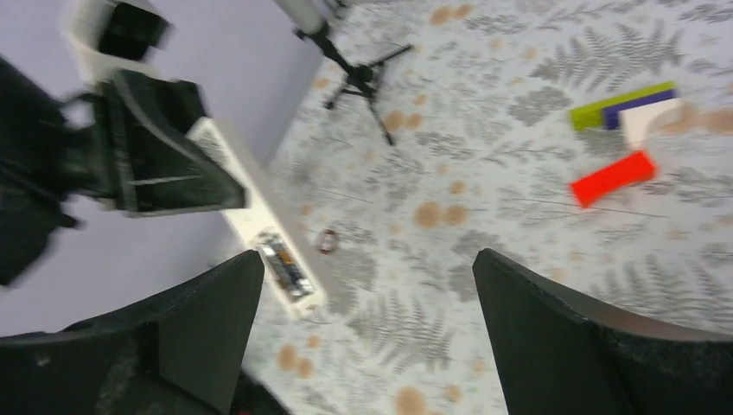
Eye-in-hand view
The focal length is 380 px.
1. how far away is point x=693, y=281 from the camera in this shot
~0.334 meters
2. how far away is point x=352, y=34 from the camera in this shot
~0.749 meters
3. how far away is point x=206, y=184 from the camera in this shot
~0.247 meters
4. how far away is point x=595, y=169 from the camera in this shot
~0.412 meters
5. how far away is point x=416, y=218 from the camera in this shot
~0.521 meters
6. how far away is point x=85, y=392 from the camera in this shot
~0.058 meters
